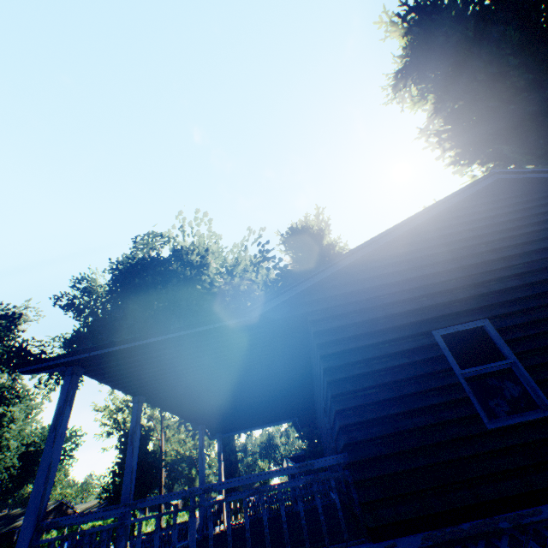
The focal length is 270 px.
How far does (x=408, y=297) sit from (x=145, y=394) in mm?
7155

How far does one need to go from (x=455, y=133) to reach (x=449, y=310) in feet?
42.5

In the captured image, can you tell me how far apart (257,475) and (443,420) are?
2.94m

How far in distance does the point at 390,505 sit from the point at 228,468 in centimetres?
2746

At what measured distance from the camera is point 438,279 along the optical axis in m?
5.60

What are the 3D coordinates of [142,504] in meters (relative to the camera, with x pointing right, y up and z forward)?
(-1.97, -3.45, 4.10)

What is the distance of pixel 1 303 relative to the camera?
86.4 feet

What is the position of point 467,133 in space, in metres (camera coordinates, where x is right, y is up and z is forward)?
(9.45, 6.90, 13.41)

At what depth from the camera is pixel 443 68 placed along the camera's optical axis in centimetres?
1545

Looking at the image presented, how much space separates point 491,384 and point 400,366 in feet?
40.6

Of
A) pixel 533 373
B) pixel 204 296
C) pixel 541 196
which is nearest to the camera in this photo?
pixel 533 373

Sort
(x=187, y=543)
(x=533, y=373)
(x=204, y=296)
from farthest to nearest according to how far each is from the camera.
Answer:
(x=204, y=296), (x=187, y=543), (x=533, y=373)

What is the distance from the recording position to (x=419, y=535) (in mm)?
3395

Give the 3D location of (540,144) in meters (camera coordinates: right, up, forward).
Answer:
(11.73, 5.71, 12.05)

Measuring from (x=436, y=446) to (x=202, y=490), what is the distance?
3.51m

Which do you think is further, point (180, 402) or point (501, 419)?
point (180, 402)

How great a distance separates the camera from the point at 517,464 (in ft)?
12.3

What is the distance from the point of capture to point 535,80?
32.4ft

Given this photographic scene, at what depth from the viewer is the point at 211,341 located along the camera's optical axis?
19.0 feet

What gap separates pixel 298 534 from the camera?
233 inches

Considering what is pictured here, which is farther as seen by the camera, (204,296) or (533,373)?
(204,296)

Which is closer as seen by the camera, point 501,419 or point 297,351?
point 501,419

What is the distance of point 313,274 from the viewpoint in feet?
17.6
